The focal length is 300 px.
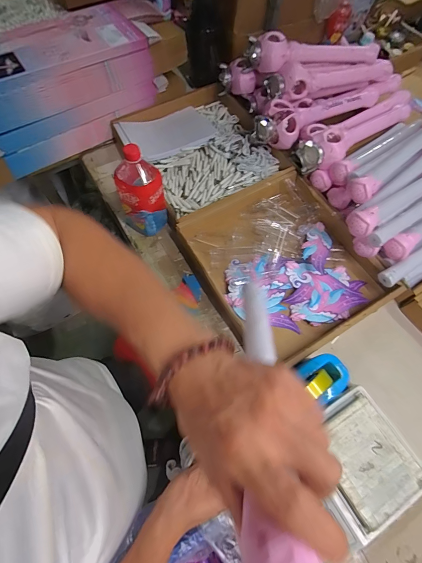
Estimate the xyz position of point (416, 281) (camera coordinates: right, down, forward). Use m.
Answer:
(0.452, -0.001, 0.659)

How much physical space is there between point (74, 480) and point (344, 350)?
0.539 meters

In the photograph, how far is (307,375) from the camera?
20.01 inches

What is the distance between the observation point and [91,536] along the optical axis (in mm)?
275

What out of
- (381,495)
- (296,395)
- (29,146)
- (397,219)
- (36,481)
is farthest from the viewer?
(29,146)

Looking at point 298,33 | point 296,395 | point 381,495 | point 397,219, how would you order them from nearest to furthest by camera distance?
point 296,395
point 381,495
point 397,219
point 298,33

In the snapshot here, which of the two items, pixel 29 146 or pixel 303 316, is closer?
pixel 303 316

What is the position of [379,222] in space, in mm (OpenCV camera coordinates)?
(339, -119, 604)

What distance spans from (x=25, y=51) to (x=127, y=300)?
2.404ft

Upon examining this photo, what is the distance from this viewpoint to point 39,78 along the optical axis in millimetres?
639

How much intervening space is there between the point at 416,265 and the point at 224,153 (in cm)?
53.7

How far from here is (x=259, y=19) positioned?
2.706ft

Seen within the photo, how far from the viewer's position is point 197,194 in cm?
76.7

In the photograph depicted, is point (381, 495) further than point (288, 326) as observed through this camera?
No

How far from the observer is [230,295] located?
0.647 meters

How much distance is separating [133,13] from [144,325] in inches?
35.14

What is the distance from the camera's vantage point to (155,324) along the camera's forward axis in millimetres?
242

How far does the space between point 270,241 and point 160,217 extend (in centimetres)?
25.8

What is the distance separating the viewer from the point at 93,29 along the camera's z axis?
2.355ft

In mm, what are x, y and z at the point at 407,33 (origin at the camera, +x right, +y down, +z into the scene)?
(709, -893, 1080)

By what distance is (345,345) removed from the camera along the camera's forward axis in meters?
0.633

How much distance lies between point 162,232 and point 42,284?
49.0 centimetres

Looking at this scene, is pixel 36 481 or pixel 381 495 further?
pixel 381 495
